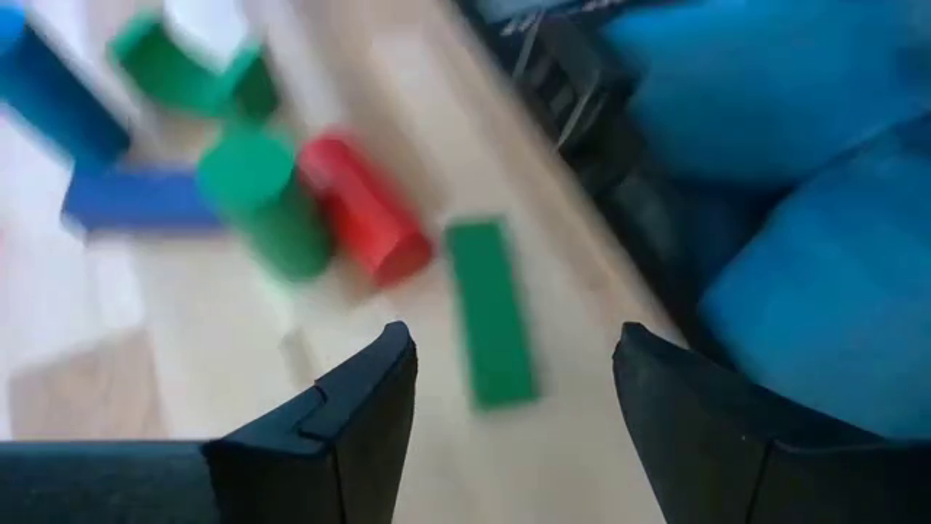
relative to the blue cylinder near (44, 89), is the green bar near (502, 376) left or right in the picture?
A. right B. left
A
Does the green cylinder near (248, 173) lie more than 15 cm away from the gripper's fingertips in a direct line?
A. Yes B. No
B
In this image, should the gripper shift left or right to widen the gap between itself and the red cylinder near (373, 223)?
A. right B. left
A
